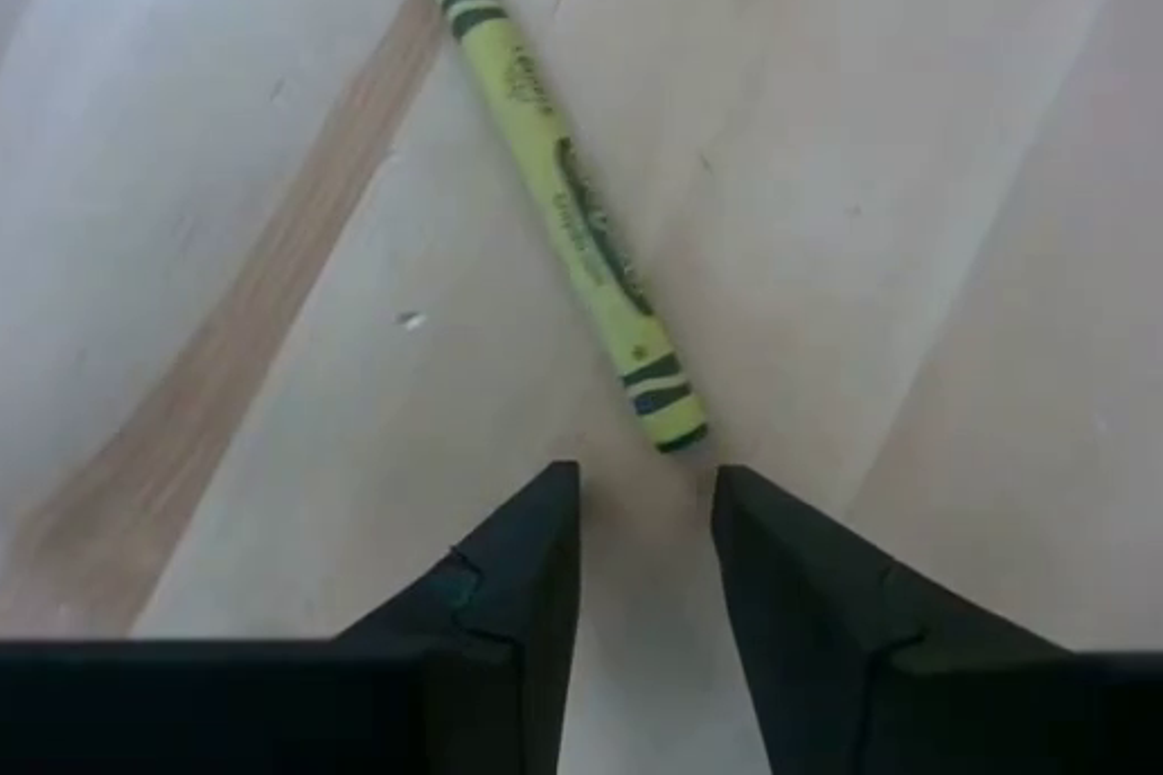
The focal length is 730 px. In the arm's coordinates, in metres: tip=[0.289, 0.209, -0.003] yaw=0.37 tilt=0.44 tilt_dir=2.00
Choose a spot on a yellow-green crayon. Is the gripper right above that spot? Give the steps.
Yellow-green crayon: pixel (490, 39)
Going straight down, the gripper lands at: (661, 502)
Error right in the image ≈ -0.024 m
Error up in the image ≈ 0.063 m
Image right, in the arm's axes = (cos(yaw), sin(yaw)) = (cos(0.37), sin(0.37)) = (0.932, 0.362)
Image up, in the arm's axes = (-sin(yaw), cos(yaw)) = (-0.362, 0.932)
Move = error right × image right + error up × image up = -0.024 × (0.932, 0.362) + 0.063 × (-0.362, 0.932) = (-0.045, 0.050) m
Goal = tip + move = (0.289, 0.209) + (-0.045, 0.050) = (0.244, 0.259) m
Distance to move = √((-0.045)² + 0.050²) = 0.067 m
Lined up (within 0.02 m)? 0.067 ≥ 0.02, so no
